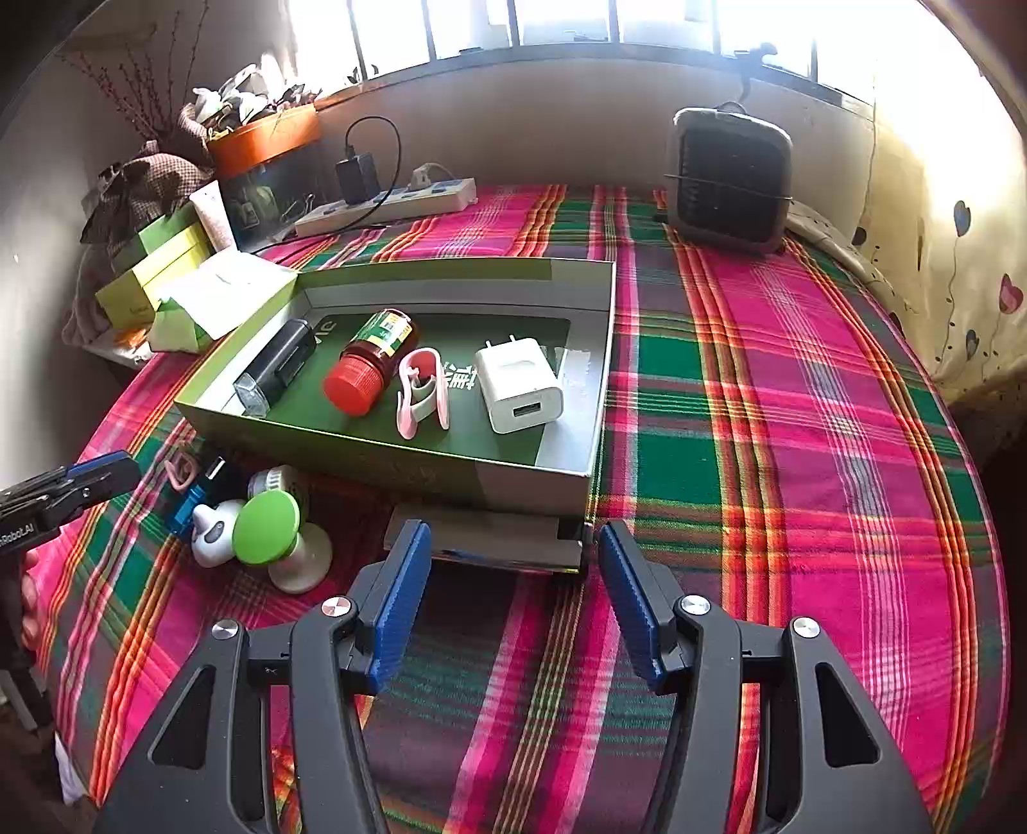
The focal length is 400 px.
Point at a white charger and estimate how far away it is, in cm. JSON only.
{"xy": [520, 385], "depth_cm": 16.9}
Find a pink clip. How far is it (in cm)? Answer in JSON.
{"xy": [421, 392], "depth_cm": 18.9}
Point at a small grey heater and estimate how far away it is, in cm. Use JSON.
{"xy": [729, 180], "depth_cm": 25.4}
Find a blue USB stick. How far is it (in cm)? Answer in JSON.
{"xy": [190, 504], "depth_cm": 14.8}
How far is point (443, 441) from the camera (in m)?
0.181
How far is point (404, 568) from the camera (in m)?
0.093
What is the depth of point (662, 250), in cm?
29.9
